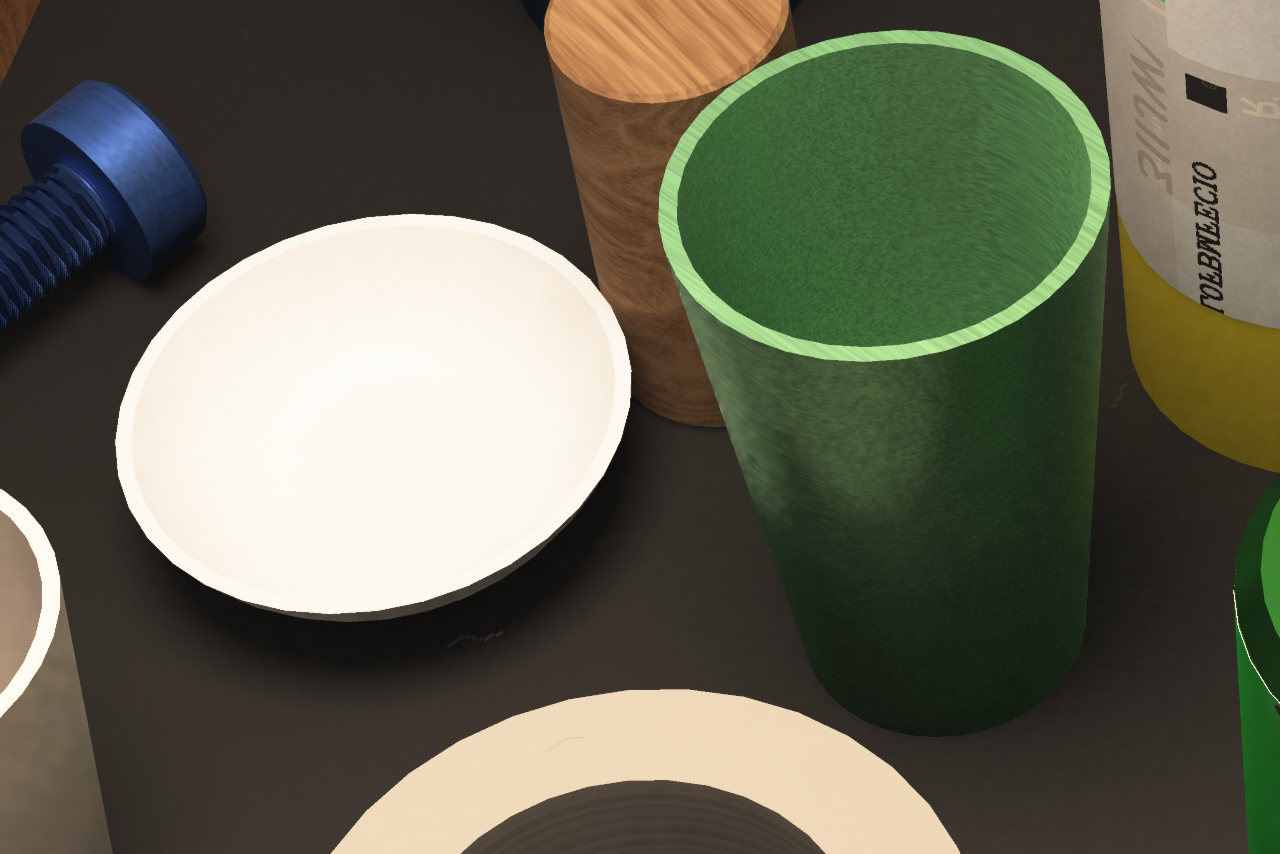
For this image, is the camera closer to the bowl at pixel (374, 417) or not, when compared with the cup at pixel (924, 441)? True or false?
false
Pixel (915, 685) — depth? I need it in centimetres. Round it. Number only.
74
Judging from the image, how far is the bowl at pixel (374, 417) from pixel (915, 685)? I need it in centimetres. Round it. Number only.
13
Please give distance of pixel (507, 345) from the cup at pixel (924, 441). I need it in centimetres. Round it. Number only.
15
